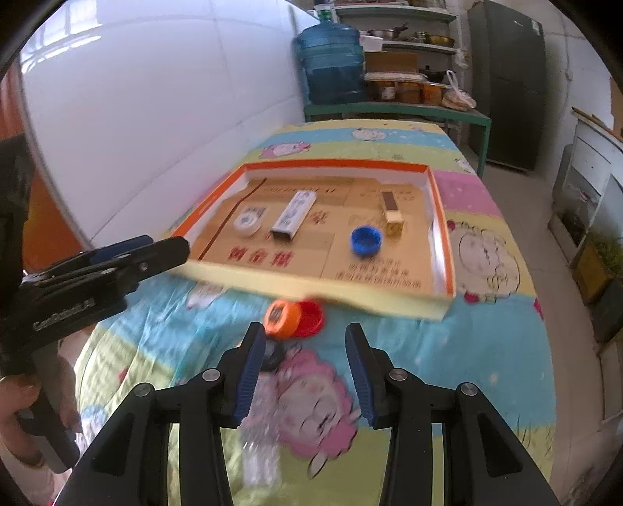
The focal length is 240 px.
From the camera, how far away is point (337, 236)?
0.825ft

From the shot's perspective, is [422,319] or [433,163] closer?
[422,319]

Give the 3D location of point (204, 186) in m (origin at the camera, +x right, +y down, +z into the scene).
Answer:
(-0.202, -0.157, 0.426)

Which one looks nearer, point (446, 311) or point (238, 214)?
point (446, 311)

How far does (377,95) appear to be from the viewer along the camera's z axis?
808 mm

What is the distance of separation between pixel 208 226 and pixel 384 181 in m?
0.256

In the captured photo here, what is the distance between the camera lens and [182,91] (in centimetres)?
30.9

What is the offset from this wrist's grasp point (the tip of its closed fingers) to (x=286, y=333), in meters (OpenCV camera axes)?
(-0.016, 0.013, 0.044)

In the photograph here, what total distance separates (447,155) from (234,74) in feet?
1.713

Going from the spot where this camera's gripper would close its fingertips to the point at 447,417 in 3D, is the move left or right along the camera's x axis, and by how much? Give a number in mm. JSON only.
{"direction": "right", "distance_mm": 48}

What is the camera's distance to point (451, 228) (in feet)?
0.790

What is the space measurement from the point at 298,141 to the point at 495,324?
0.544 meters

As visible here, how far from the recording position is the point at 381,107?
2.560 feet

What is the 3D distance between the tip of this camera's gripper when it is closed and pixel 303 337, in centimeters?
5.5

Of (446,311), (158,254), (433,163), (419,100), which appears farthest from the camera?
(419,100)

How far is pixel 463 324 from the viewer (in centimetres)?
16.2

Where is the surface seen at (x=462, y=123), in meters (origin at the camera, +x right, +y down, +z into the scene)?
(1.441, -1.325, 1.582)

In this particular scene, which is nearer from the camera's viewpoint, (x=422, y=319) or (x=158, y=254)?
(x=158, y=254)

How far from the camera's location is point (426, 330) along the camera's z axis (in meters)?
0.167

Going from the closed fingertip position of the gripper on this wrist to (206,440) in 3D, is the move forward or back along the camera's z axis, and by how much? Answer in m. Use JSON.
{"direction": "back", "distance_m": 0.082}

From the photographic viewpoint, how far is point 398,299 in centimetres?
16.4

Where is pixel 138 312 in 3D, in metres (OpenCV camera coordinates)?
(-0.194, 0.054, 0.224)

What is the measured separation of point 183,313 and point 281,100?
2.514 ft

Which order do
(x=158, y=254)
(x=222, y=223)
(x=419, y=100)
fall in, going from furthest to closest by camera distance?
(x=419, y=100), (x=222, y=223), (x=158, y=254)

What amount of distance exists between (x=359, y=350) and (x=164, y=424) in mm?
82

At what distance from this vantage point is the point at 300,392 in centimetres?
15.2

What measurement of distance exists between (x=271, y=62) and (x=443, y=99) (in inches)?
27.84
